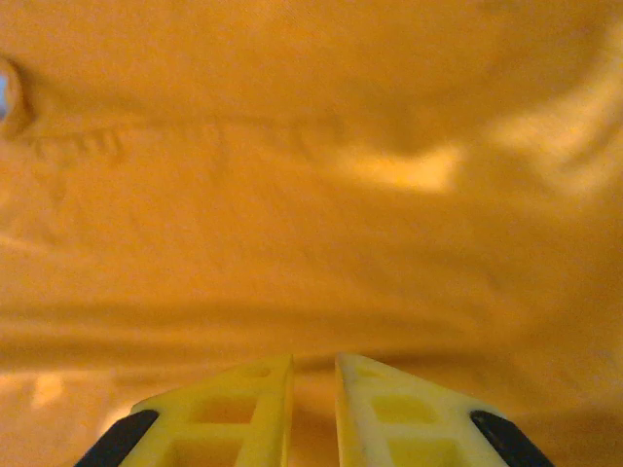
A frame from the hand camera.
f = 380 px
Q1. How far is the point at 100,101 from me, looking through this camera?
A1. about 138 millimetres

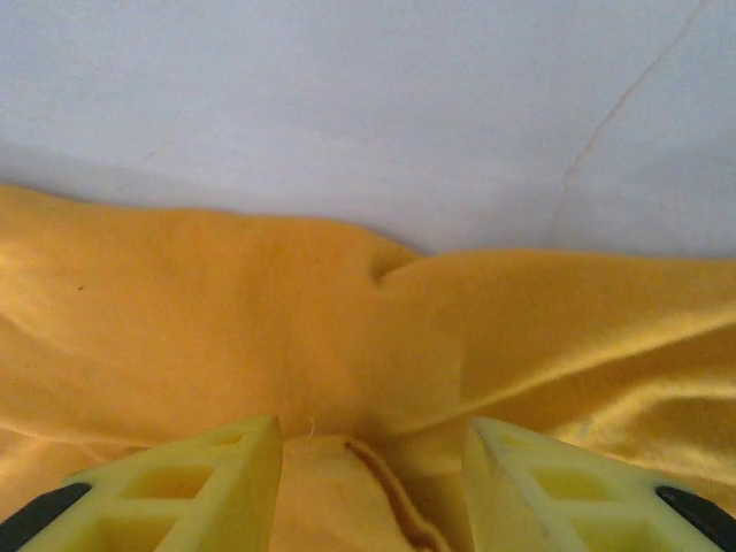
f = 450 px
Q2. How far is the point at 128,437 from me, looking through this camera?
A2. about 149 millimetres

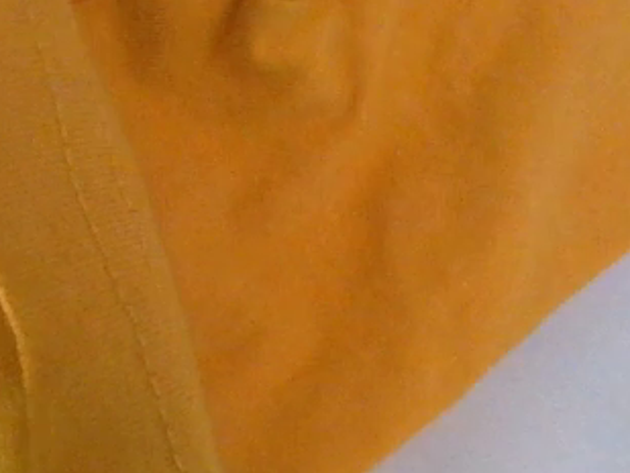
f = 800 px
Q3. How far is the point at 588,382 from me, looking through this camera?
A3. about 197 millimetres

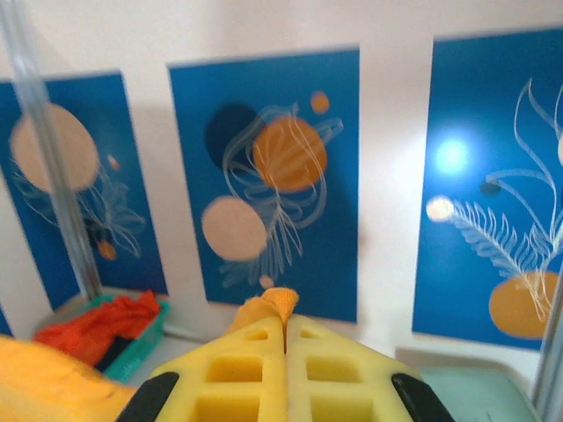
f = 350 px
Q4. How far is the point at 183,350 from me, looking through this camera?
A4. about 977 millimetres

